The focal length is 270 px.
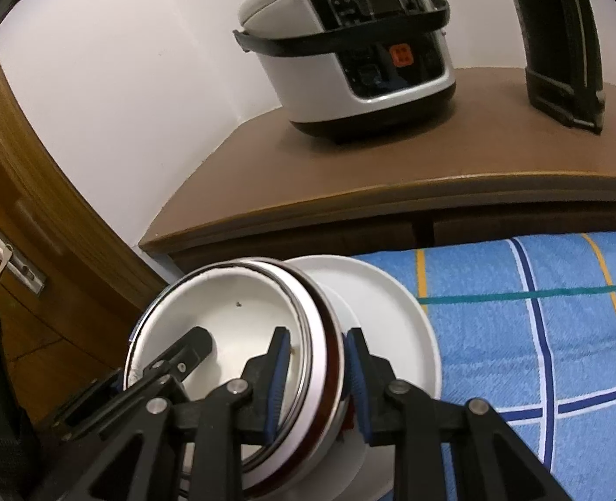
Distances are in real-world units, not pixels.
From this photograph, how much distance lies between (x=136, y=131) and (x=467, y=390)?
1.664 ft

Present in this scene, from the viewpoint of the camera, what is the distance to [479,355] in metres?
0.13

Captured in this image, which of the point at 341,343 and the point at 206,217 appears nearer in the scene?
the point at 341,343

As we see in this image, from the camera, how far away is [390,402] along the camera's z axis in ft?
0.23

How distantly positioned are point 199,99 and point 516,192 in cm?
56.1

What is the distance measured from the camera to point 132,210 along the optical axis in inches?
13.29

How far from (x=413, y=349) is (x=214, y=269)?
12.6 centimetres

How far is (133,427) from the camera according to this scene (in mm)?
52

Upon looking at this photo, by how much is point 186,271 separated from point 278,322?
28.8cm

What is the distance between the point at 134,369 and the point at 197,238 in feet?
0.66

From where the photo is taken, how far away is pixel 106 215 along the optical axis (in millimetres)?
294

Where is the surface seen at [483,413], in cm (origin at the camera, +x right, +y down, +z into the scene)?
(5.2, 4.7, 5.5)

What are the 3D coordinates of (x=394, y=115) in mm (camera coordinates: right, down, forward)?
(79, -126, 217)

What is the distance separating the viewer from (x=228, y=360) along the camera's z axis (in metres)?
0.15

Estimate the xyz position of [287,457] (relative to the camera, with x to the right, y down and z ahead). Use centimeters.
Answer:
(-0.7, 6.6, 6.7)

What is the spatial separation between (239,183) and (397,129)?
0.630 feet

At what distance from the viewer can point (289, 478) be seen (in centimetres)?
6.6

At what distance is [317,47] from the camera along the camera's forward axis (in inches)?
6.88

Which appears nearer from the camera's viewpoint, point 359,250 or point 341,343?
point 341,343

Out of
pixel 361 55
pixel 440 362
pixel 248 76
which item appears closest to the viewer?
pixel 440 362

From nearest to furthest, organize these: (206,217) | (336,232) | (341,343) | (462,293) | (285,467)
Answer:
(285,467)
(341,343)
(462,293)
(336,232)
(206,217)

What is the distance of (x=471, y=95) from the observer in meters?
0.26
